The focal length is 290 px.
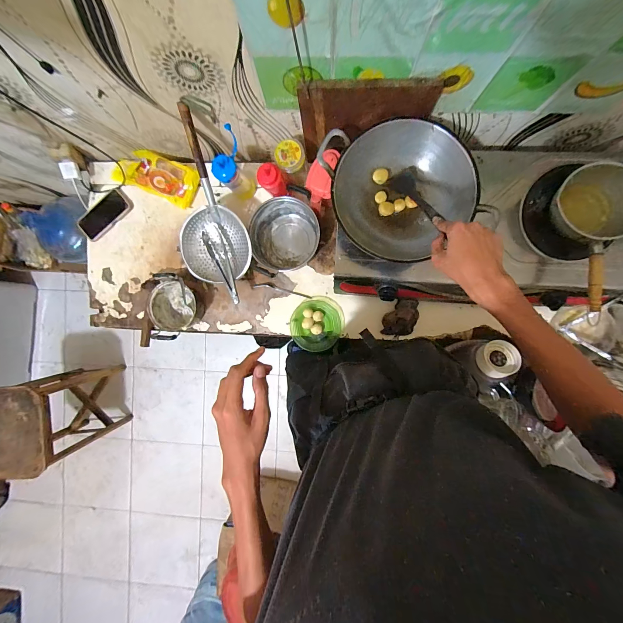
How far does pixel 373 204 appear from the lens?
2.310ft

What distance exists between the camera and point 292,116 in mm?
657

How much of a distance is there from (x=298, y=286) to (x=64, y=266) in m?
1.23

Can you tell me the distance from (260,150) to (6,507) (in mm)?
2028

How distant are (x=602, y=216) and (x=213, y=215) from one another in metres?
0.93

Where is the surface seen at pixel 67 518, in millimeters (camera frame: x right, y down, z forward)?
(-1273, 1080, 1491)

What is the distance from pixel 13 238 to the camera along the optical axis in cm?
133.9

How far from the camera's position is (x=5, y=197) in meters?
1.21

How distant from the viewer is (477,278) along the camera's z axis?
1.265 feet

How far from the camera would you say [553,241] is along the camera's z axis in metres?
0.69

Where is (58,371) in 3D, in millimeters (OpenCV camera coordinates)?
(-1366, 322, 1541)

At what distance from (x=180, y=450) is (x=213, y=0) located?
173.6cm

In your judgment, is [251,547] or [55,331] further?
[55,331]

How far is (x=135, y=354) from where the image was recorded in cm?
151.0

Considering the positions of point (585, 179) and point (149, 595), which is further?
point (149, 595)

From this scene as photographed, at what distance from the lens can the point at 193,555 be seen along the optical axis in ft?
4.75

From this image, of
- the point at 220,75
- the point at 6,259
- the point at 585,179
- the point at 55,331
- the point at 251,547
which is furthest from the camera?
the point at 55,331

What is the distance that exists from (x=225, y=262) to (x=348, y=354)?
0.45 meters

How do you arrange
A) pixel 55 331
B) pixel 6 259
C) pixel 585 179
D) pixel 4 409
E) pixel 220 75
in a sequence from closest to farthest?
1. pixel 220 75
2. pixel 585 179
3. pixel 4 409
4. pixel 6 259
5. pixel 55 331

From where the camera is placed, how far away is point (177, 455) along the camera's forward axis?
1539 mm

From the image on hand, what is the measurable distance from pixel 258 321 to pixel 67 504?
1.62 meters

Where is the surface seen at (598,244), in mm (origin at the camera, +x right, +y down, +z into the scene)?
(607, -141, 604)

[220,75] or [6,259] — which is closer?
[220,75]
